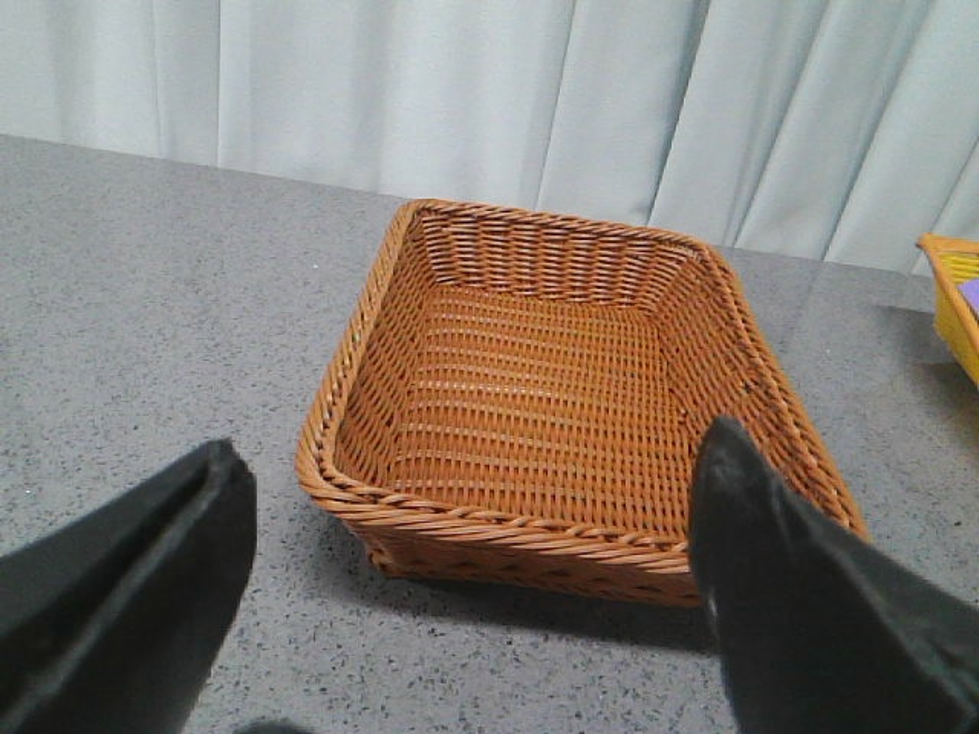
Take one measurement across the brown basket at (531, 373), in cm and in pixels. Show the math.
Real size ≈ 24.2 cm
Edges: (325, 378), (812, 429)
Size in pixels = √((812 − 325)² + (429 − 378)²) = 490 px
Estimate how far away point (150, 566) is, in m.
0.079
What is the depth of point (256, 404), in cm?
43.4
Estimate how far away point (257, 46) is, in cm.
68.3
